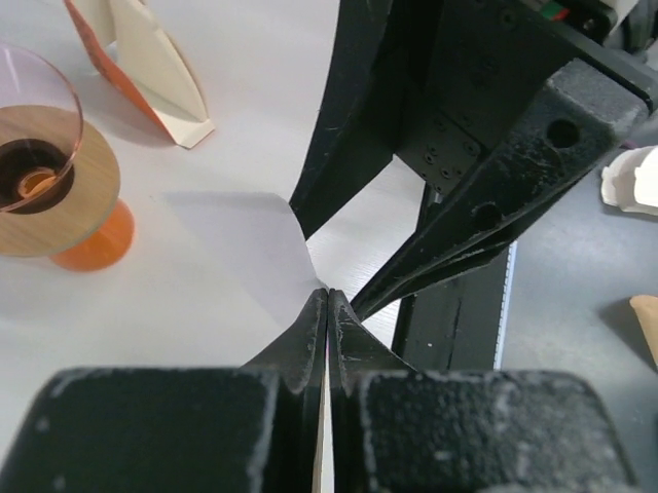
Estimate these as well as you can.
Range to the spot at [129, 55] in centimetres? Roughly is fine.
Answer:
~45 cm
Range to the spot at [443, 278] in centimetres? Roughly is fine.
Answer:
~17 cm
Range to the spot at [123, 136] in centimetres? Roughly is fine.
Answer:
~46 cm
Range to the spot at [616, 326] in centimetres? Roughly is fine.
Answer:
~56 cm
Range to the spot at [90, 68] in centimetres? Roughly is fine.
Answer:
~47 cm
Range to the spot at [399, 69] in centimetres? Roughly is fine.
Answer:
~14 cm
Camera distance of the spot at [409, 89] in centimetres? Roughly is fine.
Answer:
~15 cm
